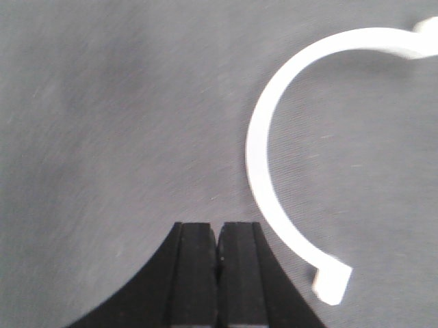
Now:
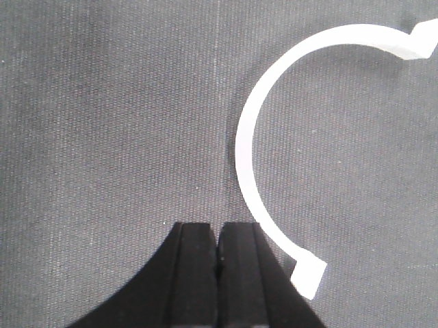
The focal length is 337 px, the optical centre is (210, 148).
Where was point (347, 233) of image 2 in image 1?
[369, 238]
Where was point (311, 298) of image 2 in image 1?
[335, 307]
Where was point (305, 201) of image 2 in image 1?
[322, 206]
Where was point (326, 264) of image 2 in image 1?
[351, 269]
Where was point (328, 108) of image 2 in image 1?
[338, 113]
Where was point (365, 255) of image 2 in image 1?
[391, 260]
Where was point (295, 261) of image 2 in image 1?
[317, 268]
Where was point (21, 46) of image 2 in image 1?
[53, 78]
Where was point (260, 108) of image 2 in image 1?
[270, 118]
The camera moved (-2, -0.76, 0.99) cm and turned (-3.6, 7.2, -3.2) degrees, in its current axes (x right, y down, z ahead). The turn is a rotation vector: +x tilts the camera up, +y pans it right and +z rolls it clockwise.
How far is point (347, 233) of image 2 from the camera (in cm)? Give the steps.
In image 1: (369, 238)
Lens distortion: small
With the camera's turn undone = (369, 238) rotated by (3.6, -7.2, 3.2) degrees = (314, 219)
Disparity in x = 314 - 347 = -33 px
Pixels from centre = 314 - 210 = 104 px
Depth = (focal length · move right - pixels from centre · move ahead) / disparity = (337 · (-2) - 104 · 0.99) / (-33) = (-674 - 102.96) / (-33) = -776.96 / (-33) = 23.5 cm
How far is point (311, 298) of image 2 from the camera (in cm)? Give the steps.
In image 1: (335, 307)
Lens distortion: small
With the camera's turn undone = (335, 307) rotated by (3.6, -7.2, 3.2) degrees = (278, 282)
Disparity in x = 278 - 311 = -33 px
Pixels from centre = 278 - 210 = 68 px
Depth = (focal length · move right - pixels from centre · move ahead) / disparity = (337 · (-2) - 68 · 0.99) / (-33) = (-674 - 67.32) / (-33) = -741.32 / (-33) = 22.5 cm
